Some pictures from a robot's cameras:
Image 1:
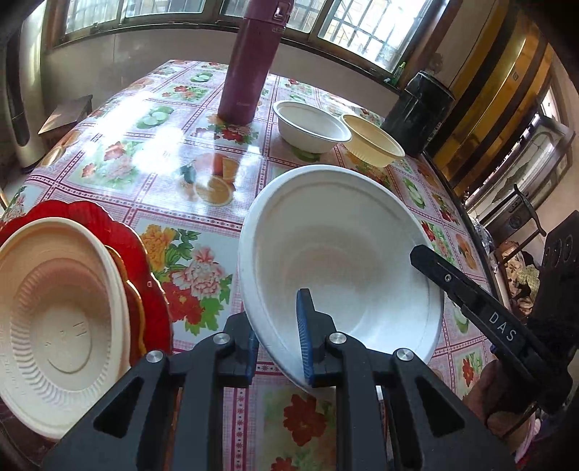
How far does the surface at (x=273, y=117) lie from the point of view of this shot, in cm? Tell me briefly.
The scene depth at the surface at (x=273, y=117) is 37.1 centimeters.
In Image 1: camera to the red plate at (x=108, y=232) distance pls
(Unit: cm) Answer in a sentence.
In camera coordinates, the red plate at (x=108, y=232) has a depth of 11.5 centimeters.
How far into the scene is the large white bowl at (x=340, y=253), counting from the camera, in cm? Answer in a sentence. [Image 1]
The distance from the camera to the large white bowl at (x=340, y=253) comes out to 17.3 centimeters.
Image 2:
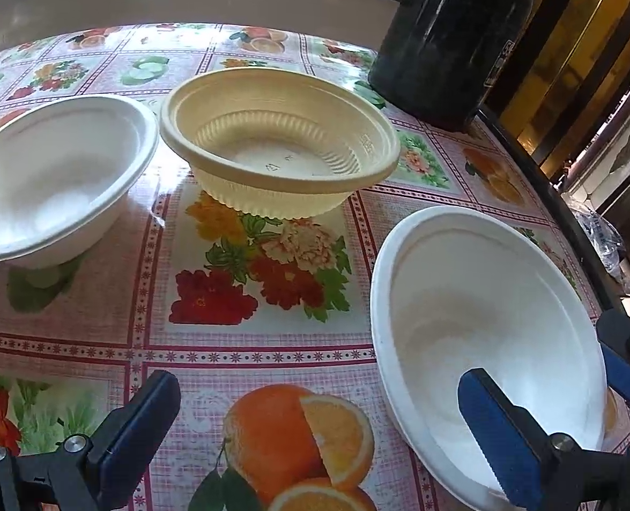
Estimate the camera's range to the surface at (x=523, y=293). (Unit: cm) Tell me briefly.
The surface at (x=523, y=293) is at a depth of 17.2 centimeters.
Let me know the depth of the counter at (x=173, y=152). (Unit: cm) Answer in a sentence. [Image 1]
Measured from the camera, the counter at (x=173, y=152) is 24.0 centimeters away.
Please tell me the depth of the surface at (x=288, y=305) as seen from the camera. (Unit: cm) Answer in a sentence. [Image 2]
The z-distance from the camera to the surface at (x=288, y=305) is 16.0 centimeters.
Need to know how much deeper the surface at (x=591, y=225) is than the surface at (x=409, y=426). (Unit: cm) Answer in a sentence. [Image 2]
The difference in camera distance, the surface at (x=591, y=225) minus the surface at (x=409, y=426), is 92.8 centimeters.
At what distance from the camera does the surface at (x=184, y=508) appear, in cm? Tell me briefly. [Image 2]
The scene depth at the surface at (x=184, y=508) is 9.1 centimeters.
